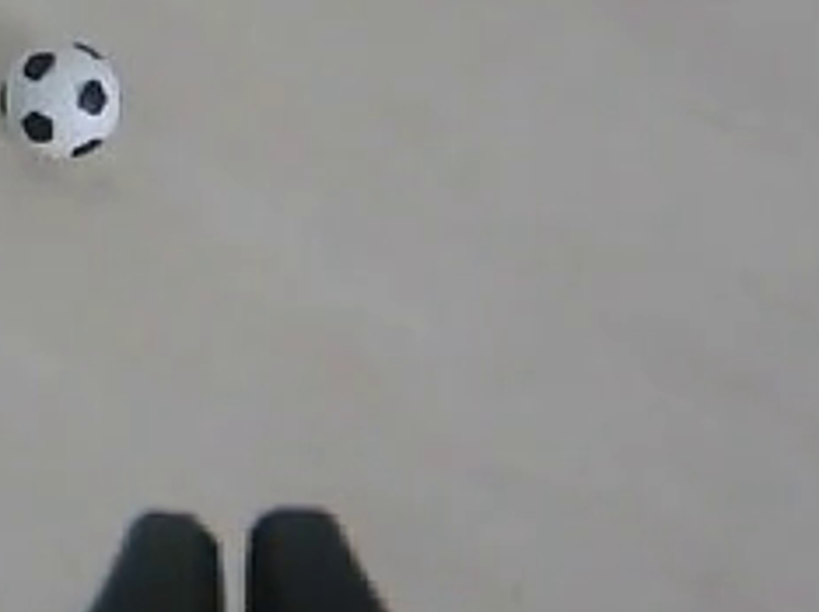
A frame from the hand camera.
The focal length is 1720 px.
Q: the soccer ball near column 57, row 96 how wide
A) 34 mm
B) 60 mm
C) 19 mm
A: A) 34 mm
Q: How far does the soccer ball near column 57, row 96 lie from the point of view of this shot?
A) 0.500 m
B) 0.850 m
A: A) 0.500 m
